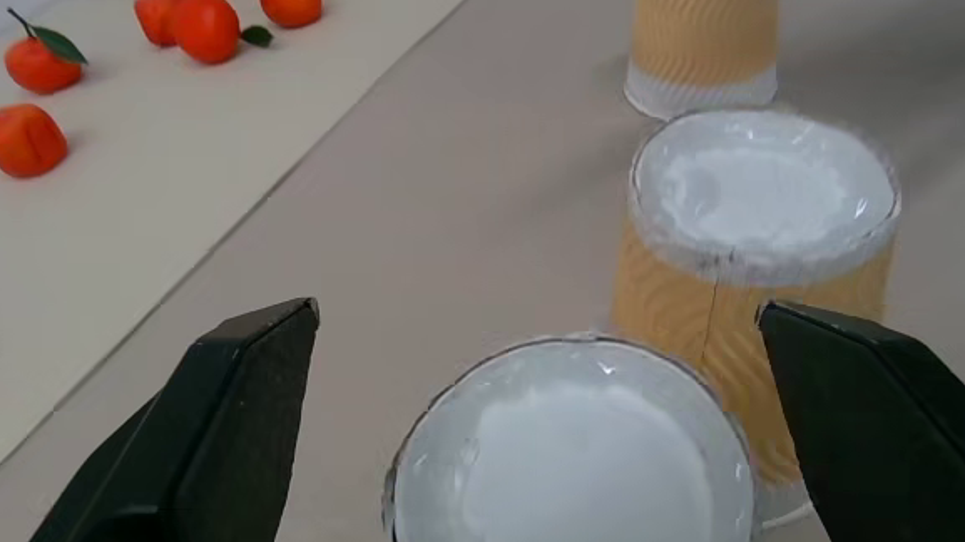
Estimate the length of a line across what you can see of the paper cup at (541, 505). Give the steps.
Physical size ≈ 5.4 cm
Opposite edges: (385, 505), (755, 505)
Size in pixels = 755 - 385 = 370 px
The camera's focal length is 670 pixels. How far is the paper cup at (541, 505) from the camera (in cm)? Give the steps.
Depth = focal length × physical size / size in pixels = 670 × 5.4 / 370 = 9.8 cm
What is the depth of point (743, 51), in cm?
28.4
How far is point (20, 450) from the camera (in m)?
0.21
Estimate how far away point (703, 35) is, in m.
0.28
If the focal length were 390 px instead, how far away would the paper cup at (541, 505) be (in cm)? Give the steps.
Depth = focal length × physical size / size in pixels = 390 × 5.4 / 370 = 5.7 cm
